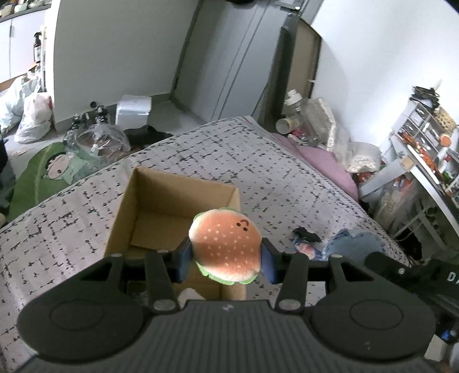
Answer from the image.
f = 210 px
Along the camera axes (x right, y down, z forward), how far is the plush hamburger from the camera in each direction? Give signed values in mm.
(-1, 28, 124)
